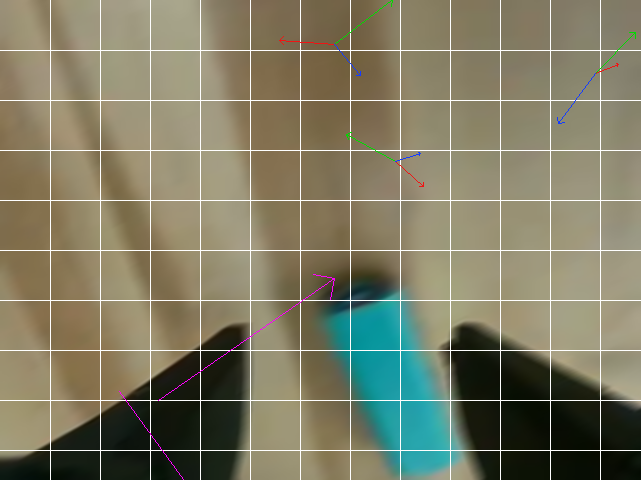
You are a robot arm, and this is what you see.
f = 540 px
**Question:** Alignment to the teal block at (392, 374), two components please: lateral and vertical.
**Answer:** right by 1.6 cm / down by 3.5 cm

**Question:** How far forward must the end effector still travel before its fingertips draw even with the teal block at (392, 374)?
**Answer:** 4.6 cm

